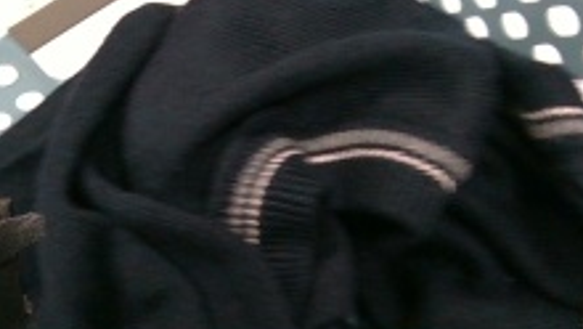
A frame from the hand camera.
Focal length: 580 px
[request] Length of the straight line joining pixel 414,322 and pixel 531,107? Measure in cm.
[reply] 7 centimetres
[request] Under 40 centimetres from the camera, pixel 367,123?
[reply] yes
[request] Estimate the distance between the camera and pixel 414,322. Measure in cm.
[reply] 18 centimetres
[request] From the viewpoint of this shot, is pixel 356,160 under 37 centimetres away?
[reply] yes
[request] Camera distance of pixel 512,248? Measure in cm.
[reply] 18 centimetres
[request] If I drew a straight line from pixel 117,83 to pixel 356,160, how long would it be? Measure in cm.
[reply] 8 centimetres
[request] What's the camera depth reading for pixel 531,107? Measure in cm.
[reply] 17 centimetres
